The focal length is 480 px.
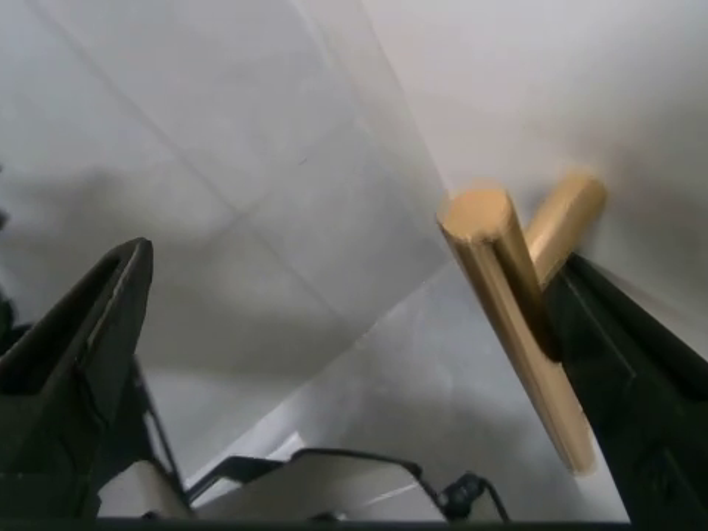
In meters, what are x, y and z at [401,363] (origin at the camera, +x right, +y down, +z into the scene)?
(0.082, 0.173, 0.868)

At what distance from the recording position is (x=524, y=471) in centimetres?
70.0

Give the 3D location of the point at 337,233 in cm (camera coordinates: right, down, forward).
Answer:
(-2.7, -4.8, 73.7)

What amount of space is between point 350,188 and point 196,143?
22.8 cm

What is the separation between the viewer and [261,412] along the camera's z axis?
0.937 meters

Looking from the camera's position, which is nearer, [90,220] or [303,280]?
[90,220]

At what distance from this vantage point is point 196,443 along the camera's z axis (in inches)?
36.39

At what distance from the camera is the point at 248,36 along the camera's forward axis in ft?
1.633

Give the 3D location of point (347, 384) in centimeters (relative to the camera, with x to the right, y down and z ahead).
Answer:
(-1.4, 21.8, 89.7)

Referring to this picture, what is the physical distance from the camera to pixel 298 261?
741mm

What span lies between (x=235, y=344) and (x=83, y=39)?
0.505 meters

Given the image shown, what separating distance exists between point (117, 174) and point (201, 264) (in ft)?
0.586

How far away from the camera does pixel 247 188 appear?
0.623m

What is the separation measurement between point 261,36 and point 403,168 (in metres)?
0.285

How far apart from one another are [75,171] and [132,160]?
0.063 m

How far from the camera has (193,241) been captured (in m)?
0.640

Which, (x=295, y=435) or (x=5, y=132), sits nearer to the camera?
(x=5, y=132)

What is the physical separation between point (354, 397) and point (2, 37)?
72.0 cm

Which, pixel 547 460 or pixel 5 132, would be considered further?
pixel 547 460

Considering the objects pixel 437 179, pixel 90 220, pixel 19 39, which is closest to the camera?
pixel 19 39

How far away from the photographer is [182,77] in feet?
1.641

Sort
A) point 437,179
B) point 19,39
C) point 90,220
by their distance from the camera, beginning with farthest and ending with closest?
point 437,179
point 90,220
point 19,39

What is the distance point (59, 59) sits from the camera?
0.445 meters
